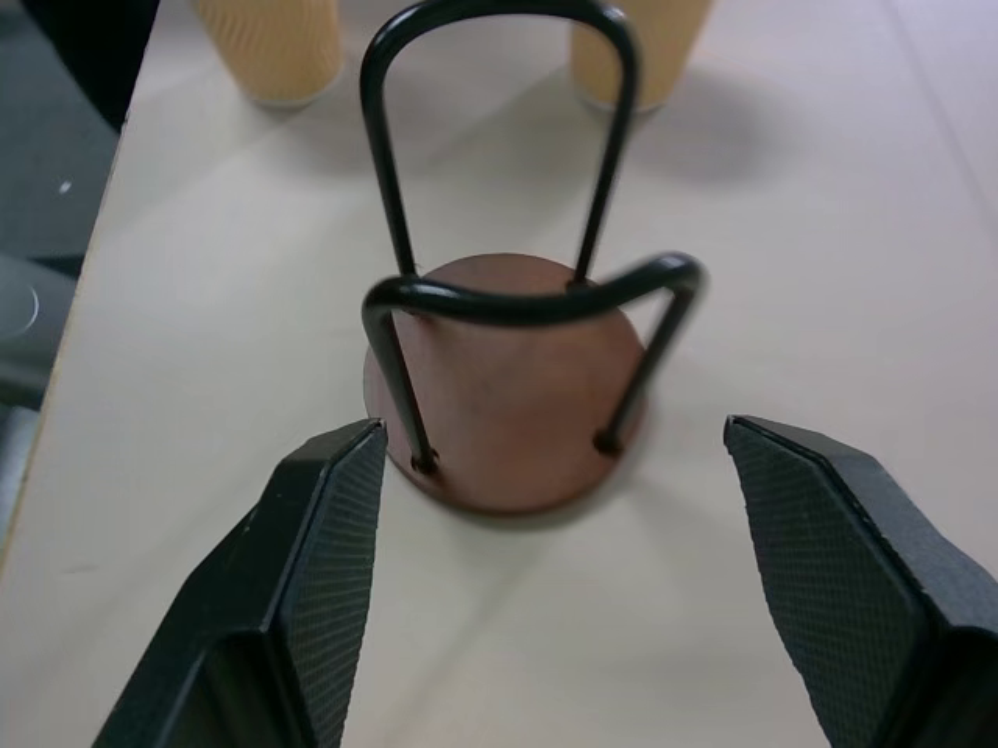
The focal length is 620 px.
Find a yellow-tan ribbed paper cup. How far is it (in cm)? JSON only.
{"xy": [278, 45], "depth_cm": 26.1}
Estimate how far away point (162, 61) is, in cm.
30.4
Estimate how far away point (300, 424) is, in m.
0.228
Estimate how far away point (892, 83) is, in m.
0.315
